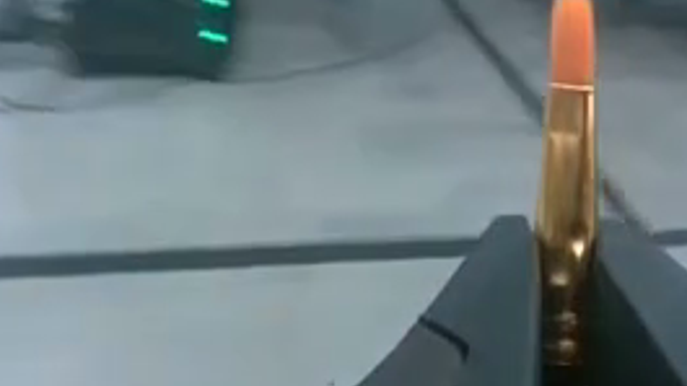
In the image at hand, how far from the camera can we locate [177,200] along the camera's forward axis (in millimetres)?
2180

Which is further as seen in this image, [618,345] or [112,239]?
[112,239]

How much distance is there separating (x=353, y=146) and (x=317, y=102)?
0.291 m

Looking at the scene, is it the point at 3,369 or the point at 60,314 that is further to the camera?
the point at 60,314

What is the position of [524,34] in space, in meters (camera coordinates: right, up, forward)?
(0.760, 0.663, 3.424)

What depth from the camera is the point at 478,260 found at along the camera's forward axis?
0.090 m

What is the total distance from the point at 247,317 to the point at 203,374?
176 mm

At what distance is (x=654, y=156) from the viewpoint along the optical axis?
2604mm

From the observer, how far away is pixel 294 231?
210.9cm

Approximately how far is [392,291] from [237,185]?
0.553m

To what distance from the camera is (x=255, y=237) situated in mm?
2077

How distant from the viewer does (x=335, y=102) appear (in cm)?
272.2

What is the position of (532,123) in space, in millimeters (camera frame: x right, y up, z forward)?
(632, 232, 2742)

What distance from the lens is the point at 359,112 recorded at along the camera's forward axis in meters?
2.668

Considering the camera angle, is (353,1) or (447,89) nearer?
(447,89)

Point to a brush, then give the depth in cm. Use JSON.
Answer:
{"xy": [569, 146], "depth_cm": 9.6}

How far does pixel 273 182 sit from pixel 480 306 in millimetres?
2217

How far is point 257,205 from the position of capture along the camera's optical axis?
7.166 ft
